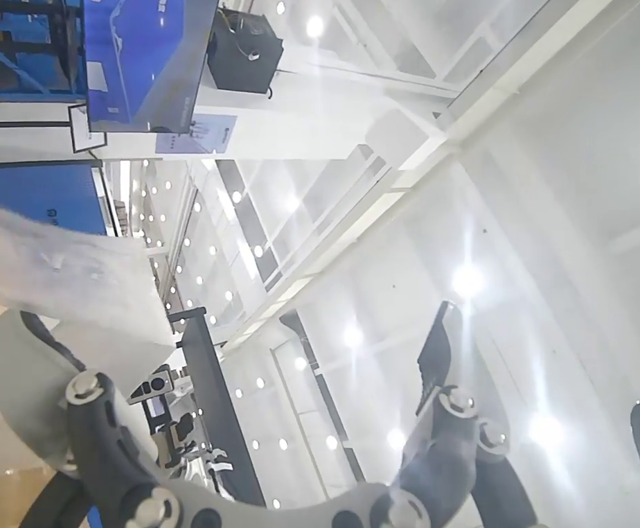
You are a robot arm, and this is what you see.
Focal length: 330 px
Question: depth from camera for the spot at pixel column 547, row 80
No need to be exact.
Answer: 4.6 meters

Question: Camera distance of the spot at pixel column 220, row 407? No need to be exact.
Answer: 0.9 meters

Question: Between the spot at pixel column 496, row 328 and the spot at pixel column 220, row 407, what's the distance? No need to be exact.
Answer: 4.8 meters

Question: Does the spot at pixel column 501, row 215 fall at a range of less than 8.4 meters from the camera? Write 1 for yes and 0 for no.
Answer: 1

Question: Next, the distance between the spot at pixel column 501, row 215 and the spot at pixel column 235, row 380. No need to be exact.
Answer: 5.4 meters

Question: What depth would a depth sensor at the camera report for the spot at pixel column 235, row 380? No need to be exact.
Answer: 6.4 meters

